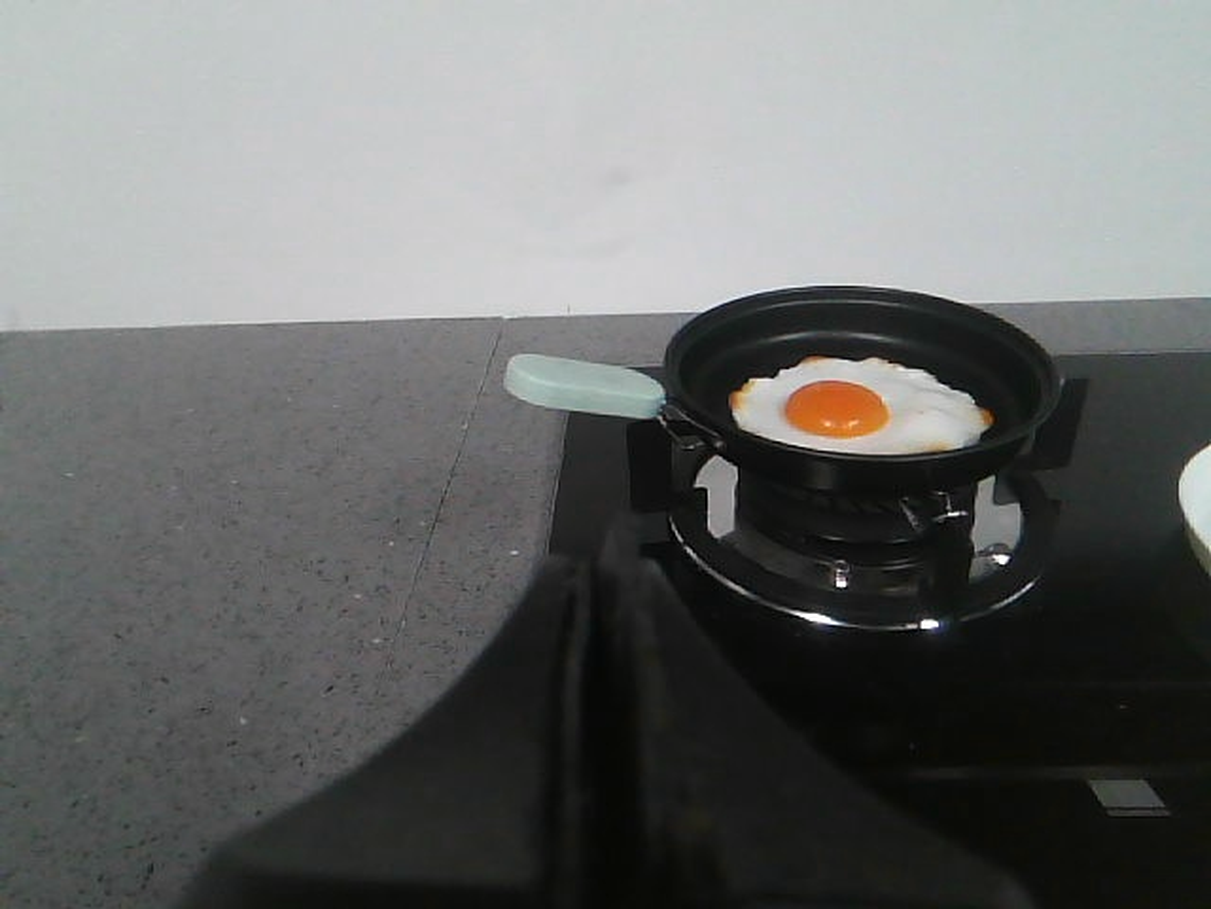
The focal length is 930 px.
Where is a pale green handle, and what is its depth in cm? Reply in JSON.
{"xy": [557, 383], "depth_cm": 33.9}
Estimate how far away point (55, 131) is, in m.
0.641
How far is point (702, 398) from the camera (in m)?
0.429
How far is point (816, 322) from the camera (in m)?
0.484
